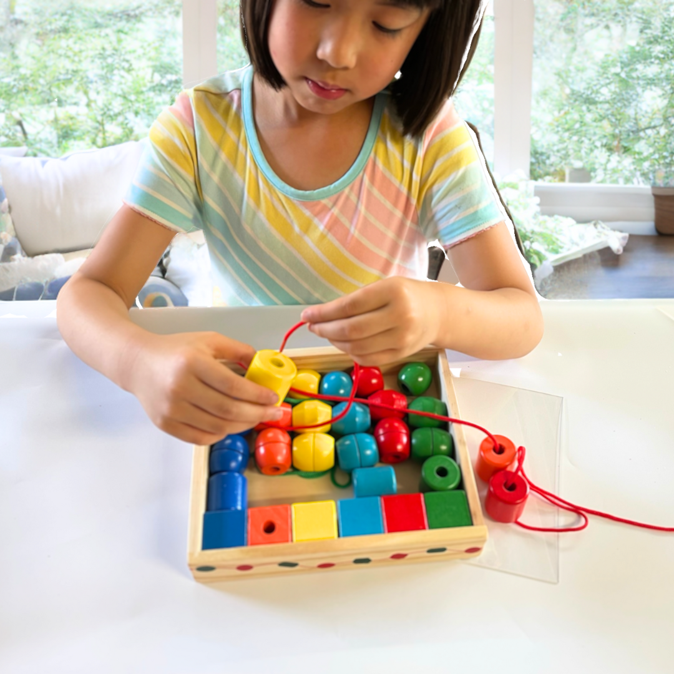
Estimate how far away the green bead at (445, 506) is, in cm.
50.1
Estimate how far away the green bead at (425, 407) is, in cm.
59.9
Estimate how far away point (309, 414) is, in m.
0.583
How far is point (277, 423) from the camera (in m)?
0.579
